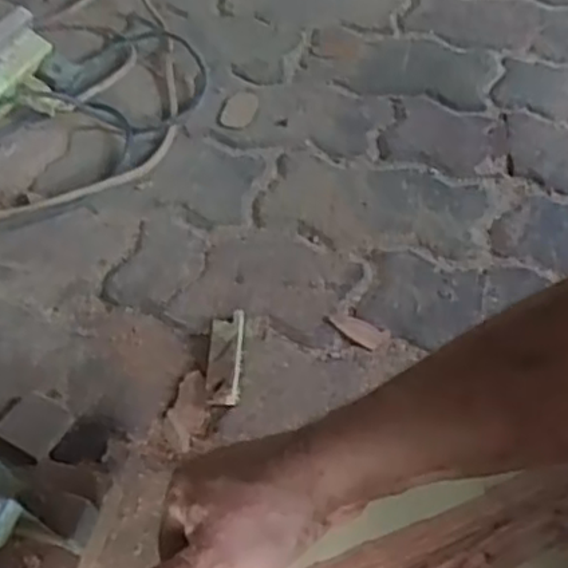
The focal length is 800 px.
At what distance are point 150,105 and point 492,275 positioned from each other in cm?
39.5

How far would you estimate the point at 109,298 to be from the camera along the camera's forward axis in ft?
2.319

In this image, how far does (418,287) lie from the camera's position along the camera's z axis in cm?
70.3

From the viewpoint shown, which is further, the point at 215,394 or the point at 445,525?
the point at 215,394

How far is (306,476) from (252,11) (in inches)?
28.04

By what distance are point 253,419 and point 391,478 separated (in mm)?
260

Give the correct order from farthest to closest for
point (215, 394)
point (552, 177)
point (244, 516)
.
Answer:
point (552, 177), point (215, 394), point (244, 516)

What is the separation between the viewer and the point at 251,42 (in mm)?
927

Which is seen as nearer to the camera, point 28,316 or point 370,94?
point 28,316

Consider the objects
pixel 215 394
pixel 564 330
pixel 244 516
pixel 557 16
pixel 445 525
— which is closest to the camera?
pixel 564 330

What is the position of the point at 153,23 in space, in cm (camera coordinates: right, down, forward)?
(-15.2, -30.4, 95.1)

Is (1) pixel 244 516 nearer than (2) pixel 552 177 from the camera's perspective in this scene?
Yes

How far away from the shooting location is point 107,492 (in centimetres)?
55.2

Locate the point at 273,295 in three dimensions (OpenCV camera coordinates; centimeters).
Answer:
(-0.8, 1.0, 69.6)

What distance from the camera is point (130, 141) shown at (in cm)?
81.1

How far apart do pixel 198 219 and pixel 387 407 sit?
1.412 ft

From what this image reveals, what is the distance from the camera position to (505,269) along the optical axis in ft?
2.360

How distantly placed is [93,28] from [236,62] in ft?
0.579

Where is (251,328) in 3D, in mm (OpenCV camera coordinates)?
(-27, 38, 681)

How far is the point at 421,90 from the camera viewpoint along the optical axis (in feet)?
2.874

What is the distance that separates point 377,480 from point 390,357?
298mm

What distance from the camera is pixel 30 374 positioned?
0.655 meters

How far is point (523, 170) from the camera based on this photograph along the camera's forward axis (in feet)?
2.607
